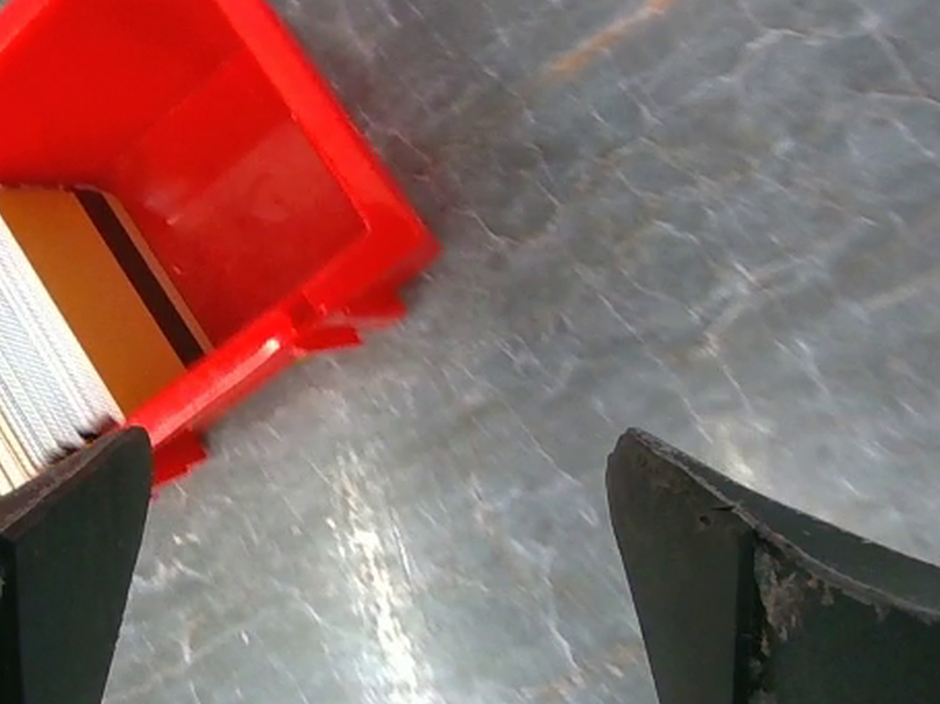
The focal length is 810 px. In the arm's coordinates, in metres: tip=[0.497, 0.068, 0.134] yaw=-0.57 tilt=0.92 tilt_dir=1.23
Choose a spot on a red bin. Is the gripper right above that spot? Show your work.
Red bin: at (139, 75)
Where the gripper would land: (480, 405)
Offset right in the picture ≈ -0.103 m
Offset up in the picture ≈ 0.106 m
Picture right, in the arm's axes = (cos(yaw), sin(yaw)) = (cos(-0.57), sin(-0.57)) = (0.842, -0.540)
Picture up, in the arm's axes = (-sin(yaw), cos(yaw)) = (0.540, 0.842)
Move = offset right × picture right + offset up × picture up = -0.103 × (0.842, -0.540) + 0.106 × (0.540, 0.842) = (-0.029, 0.145) m
New position = tip + move = (0.497, 0.068) + (-0.029, 0.145) = (0.468, 0.213) m
Distance to move = √((-0.029)² + 0.145²) = 0.148 m
Lined up (within 0.02 m)? 0.148 ≥ 0.02, so no
